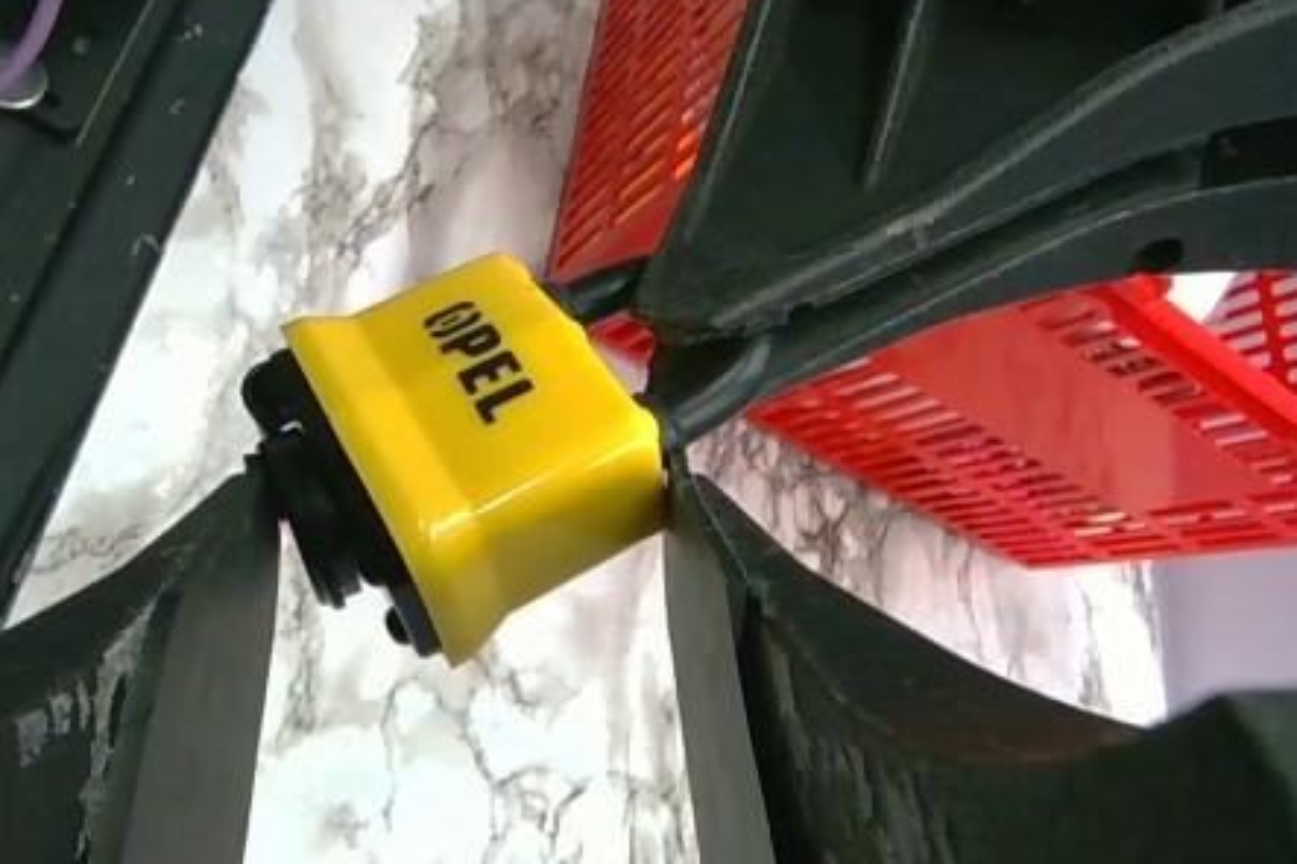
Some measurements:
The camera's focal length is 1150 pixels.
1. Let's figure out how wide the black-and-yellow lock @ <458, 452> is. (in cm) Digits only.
4.3
